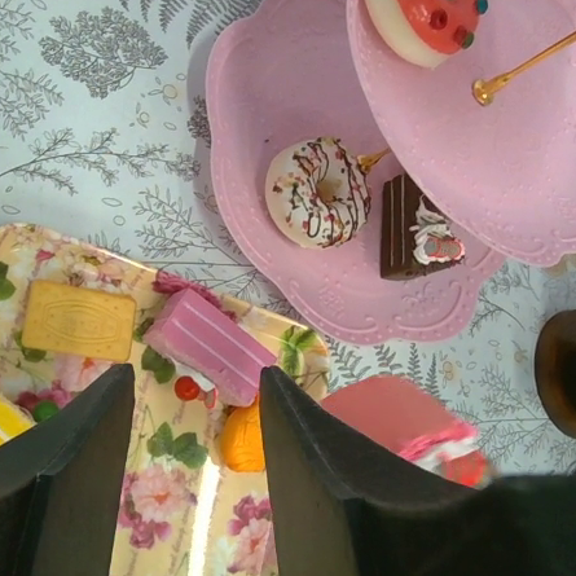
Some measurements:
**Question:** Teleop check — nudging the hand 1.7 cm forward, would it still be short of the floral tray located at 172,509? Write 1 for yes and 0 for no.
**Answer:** 1

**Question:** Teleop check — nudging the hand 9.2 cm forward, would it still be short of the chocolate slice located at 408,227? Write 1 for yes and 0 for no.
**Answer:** 1

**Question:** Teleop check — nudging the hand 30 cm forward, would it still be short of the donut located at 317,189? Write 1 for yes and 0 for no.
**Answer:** 0

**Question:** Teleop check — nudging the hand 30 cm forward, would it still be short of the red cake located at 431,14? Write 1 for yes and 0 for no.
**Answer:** 0

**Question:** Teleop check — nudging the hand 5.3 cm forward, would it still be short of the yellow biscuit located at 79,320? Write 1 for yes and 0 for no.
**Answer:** 1

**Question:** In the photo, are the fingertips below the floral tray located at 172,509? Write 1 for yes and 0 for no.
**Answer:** 0

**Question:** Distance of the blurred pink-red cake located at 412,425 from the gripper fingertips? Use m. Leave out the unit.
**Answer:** 0.075

